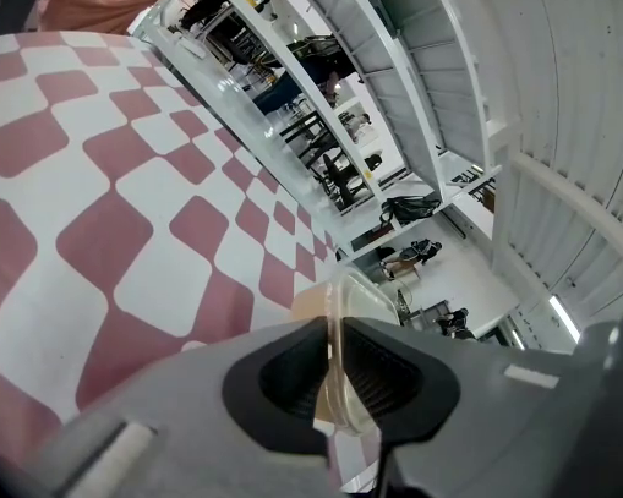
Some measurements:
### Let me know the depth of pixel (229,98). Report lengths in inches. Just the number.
31.5

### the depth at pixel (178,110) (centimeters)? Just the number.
25.9

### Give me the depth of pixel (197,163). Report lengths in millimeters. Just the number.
262

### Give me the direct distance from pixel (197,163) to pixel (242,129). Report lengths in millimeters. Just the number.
693

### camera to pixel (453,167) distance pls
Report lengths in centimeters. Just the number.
146.8

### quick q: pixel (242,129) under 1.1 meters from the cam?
Yes

